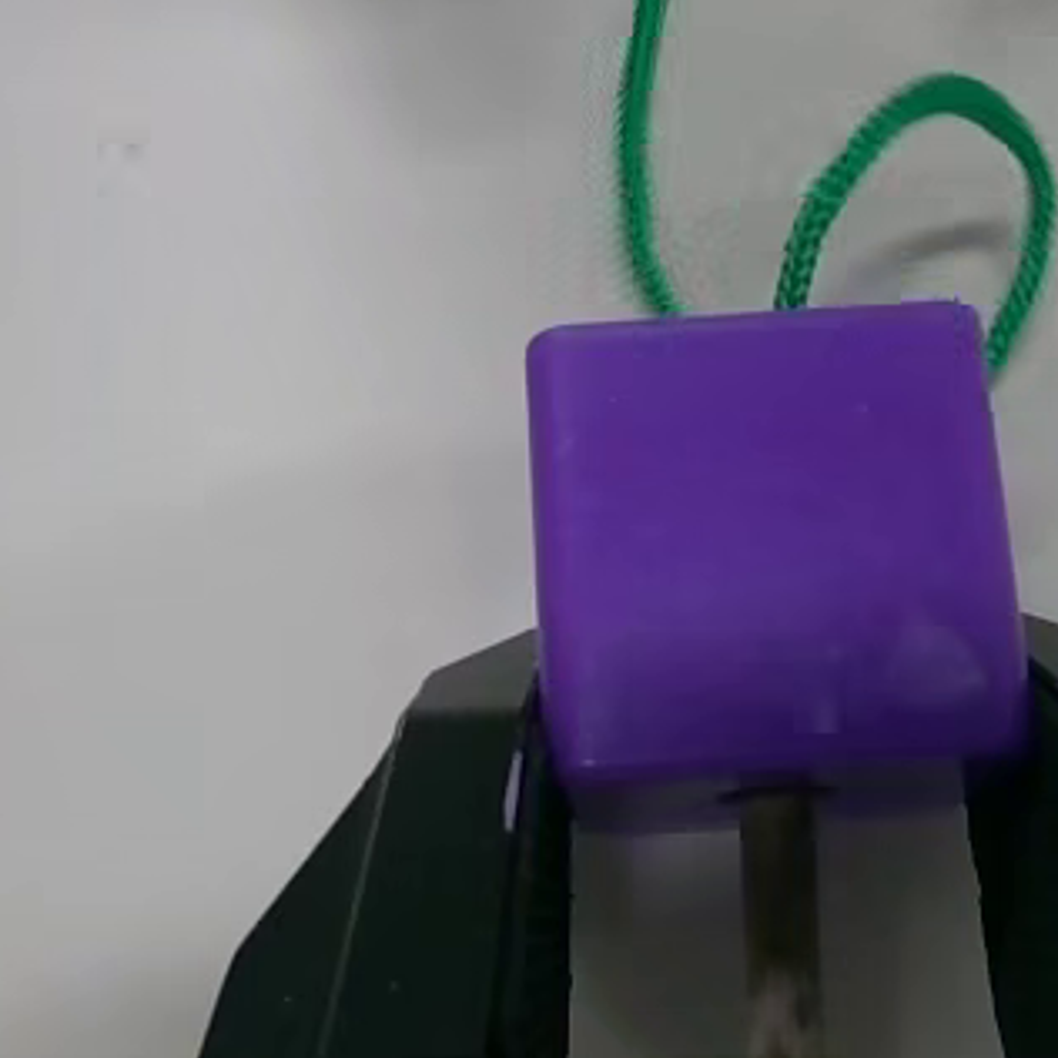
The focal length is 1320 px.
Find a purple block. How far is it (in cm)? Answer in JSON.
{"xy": [778, 604], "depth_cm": 7.7}
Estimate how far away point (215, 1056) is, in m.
0.061
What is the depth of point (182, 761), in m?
0.101
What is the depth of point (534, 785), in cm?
7.4
